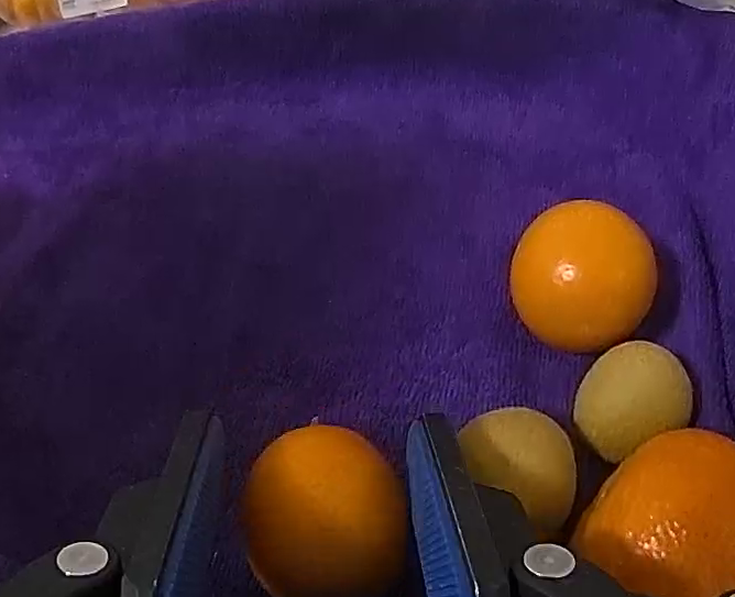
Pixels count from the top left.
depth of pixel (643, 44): 195 mm
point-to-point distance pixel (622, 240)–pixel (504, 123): 85 mm
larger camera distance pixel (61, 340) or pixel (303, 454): Pixel (61, 340)
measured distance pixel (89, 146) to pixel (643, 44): 199 mm
